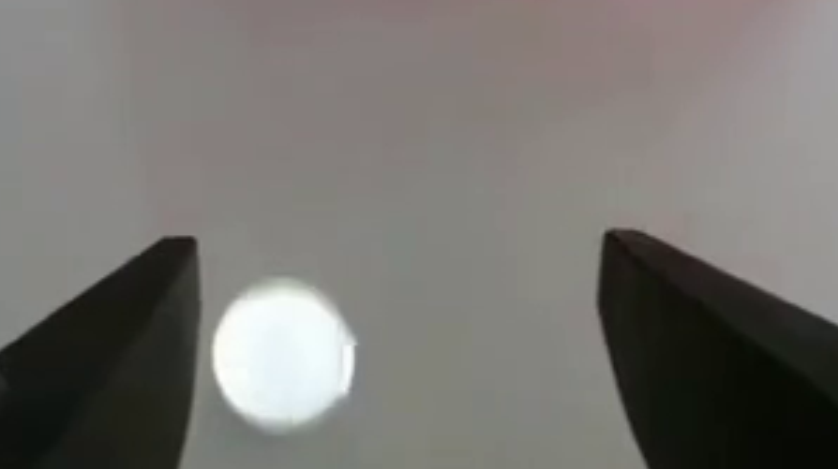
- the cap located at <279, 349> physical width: 2.8 centimetres.
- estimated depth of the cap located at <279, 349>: 17.1 centimetres.
